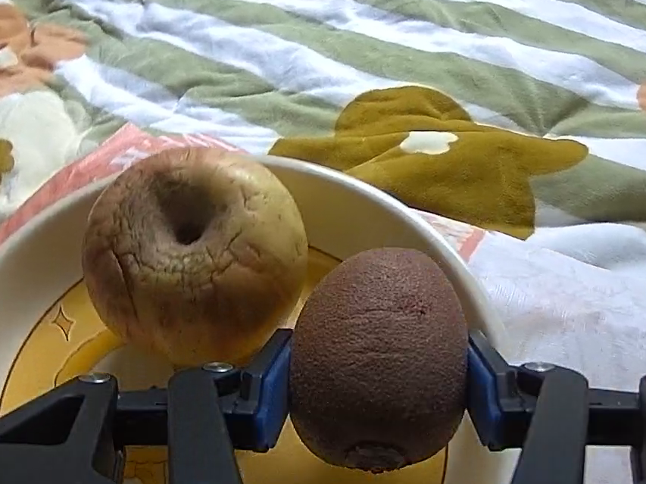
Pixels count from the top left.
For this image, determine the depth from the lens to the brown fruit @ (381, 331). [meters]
0.121
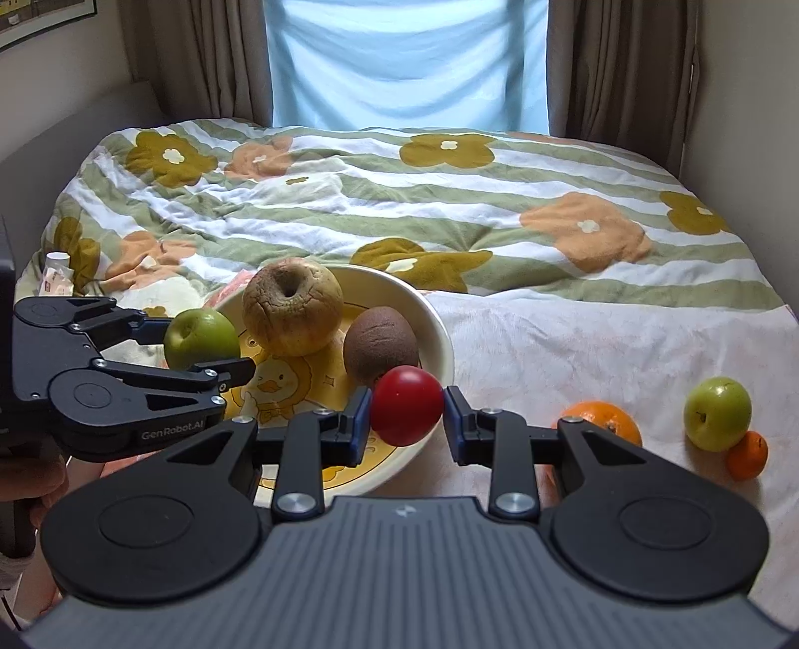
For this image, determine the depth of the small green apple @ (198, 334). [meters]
0.196
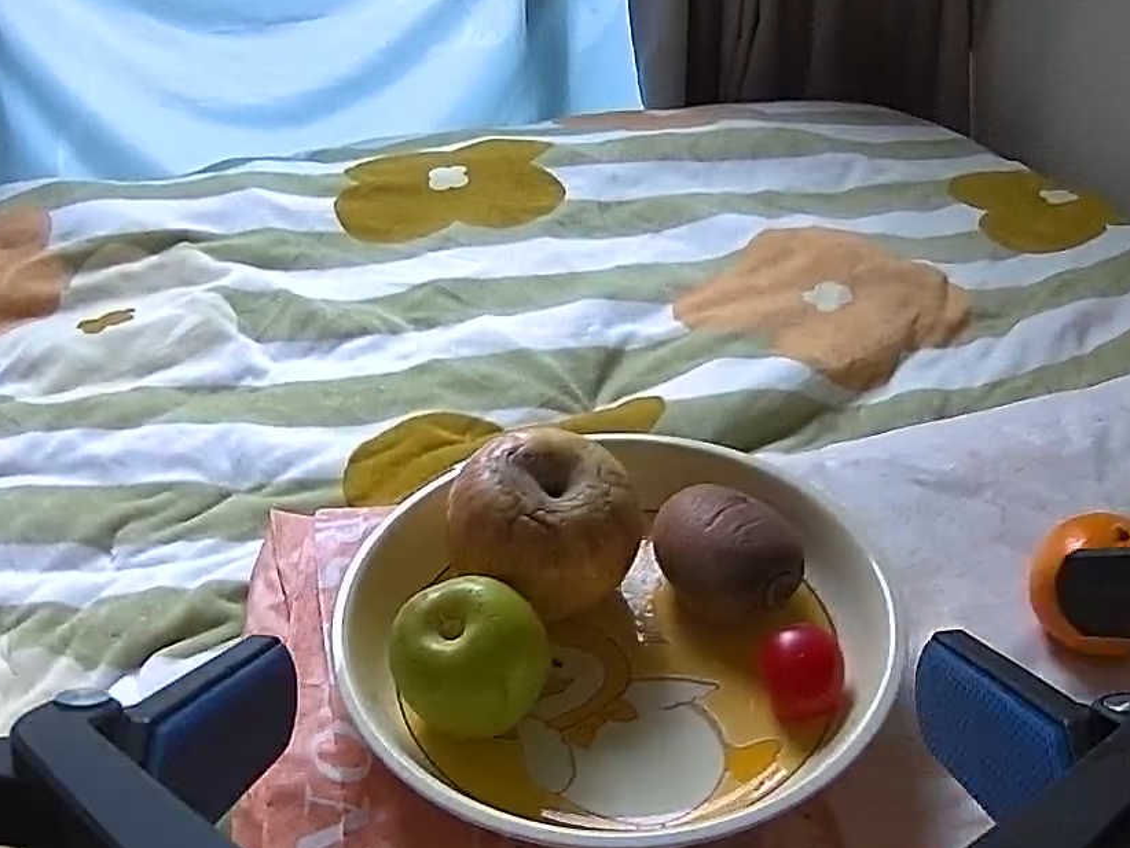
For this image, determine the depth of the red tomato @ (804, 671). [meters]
0.332
